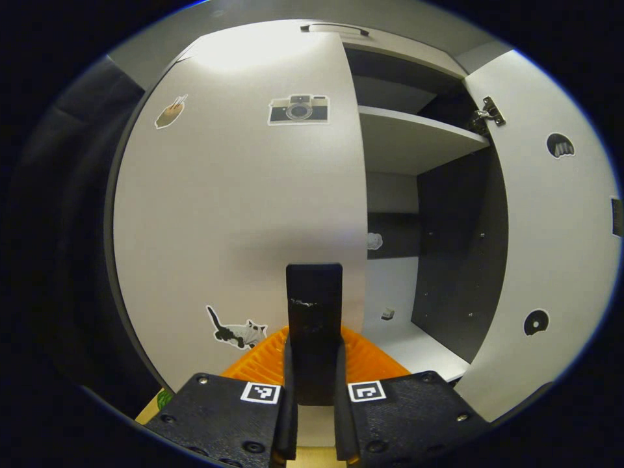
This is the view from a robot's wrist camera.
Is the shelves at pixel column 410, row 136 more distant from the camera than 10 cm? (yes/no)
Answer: yes
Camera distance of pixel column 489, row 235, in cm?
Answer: 23.0 cm
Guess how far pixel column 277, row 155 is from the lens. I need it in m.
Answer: 0.145 m
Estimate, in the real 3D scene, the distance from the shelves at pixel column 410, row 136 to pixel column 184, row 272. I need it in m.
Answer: 0.328 m
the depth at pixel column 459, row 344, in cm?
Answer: 26.5 cm
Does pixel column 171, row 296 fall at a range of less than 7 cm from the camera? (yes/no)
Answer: no
